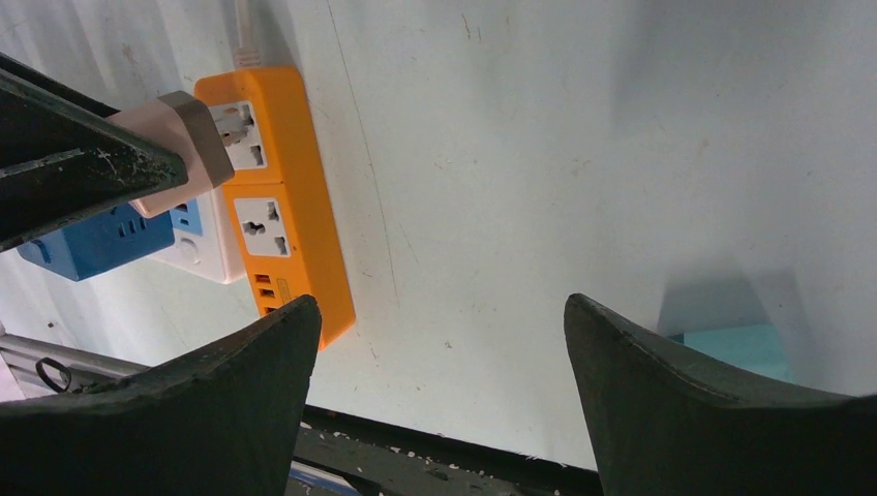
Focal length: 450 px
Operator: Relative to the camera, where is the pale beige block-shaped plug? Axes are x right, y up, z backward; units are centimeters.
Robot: [-11.4, 5.4, -18.6]
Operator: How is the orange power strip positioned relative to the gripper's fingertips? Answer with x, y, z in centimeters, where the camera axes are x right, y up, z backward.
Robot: [-8.6, 4.8, -8.1]
